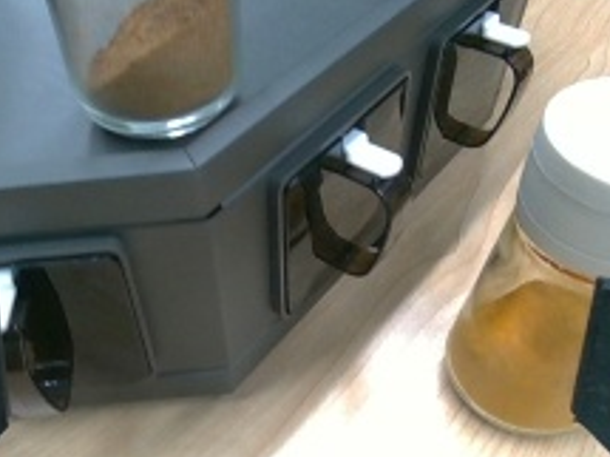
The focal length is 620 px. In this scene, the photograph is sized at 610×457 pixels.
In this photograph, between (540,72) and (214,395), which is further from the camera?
(540,72)

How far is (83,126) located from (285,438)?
144 millimetres

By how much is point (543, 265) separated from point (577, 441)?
0.315 feet

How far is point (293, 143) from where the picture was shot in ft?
0.656

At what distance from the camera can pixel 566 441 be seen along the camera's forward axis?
254 millimetres

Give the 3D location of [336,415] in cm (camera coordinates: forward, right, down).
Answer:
(25.5, 1.2, 7.8)

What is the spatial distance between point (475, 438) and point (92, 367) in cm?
15.4

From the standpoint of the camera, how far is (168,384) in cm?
24.0

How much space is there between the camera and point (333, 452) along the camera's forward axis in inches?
9.58

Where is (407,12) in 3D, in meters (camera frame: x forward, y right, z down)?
(0.227, 0.035, -0.075)

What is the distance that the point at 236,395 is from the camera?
0.848 feet

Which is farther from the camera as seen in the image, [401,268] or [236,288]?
[401,268]

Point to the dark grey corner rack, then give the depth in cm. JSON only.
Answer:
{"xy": [49, 197], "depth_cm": 16.0}

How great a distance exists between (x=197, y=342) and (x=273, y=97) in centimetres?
9.1

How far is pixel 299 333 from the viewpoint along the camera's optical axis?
0.284 metres

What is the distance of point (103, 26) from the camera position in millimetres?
164

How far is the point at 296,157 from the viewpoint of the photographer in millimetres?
200

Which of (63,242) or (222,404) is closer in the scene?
(63,242)
